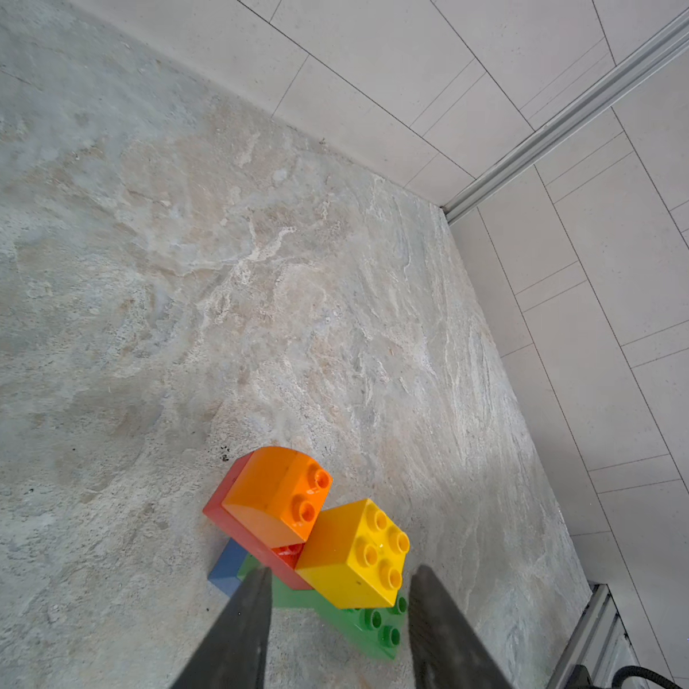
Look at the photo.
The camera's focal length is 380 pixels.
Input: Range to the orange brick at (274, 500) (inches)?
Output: 6.3
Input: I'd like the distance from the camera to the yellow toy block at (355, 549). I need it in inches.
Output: 6.4
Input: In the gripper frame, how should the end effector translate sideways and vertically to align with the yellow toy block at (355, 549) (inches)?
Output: right by 0.2, down by 2.1
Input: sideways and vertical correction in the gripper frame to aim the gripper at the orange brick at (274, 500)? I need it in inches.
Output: left by 1.1, down by 1.3
